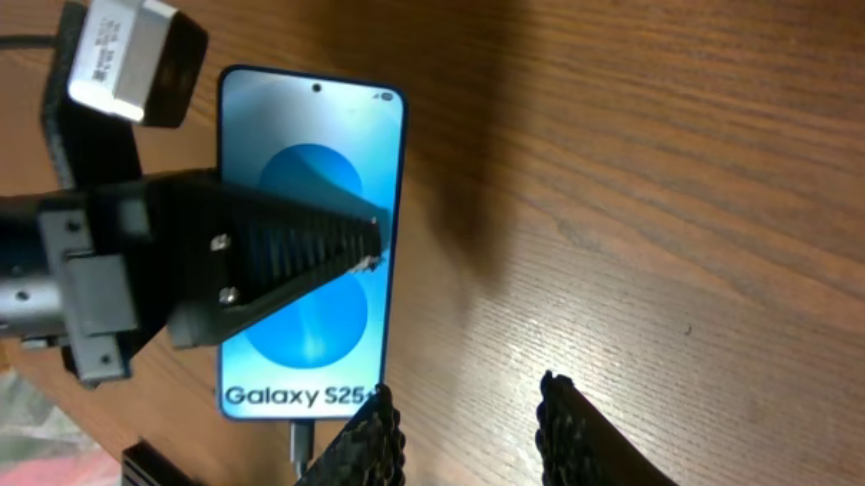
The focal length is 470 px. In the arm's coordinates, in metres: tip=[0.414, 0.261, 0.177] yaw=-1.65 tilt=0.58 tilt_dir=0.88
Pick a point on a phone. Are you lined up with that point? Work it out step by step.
Phone: at (310, 145)
Where the gripper would land: (612, 288)
Offset right in the image: about -0.103 m
Offset up in the image: about 0.069 m
Image right, in the arm's axes = (cos(yaw), sin(yaw)) = (cos(-1.65), sin(-1.65)) = (-0.079, -0.997)
Image up, in the arm's axes = (-sin(yaw), cos(yaw)) = (0.997, -0.079)
Move = offset right * image right + offset up * image up = -0.103 * (-0.079, -0.997) + 0.069 * (0.997, -0.079) = (0.077, 0.097) m
Target = tip + move = (0.414, 0.261) + (0.077, 0.097) = (0.491, 0.358) m
Length of the move = sqrt(0.077^2 + 0.097^2) = 0.124 m
Lined up (within 0.02 m)? 0.124 >= 0.02, so no
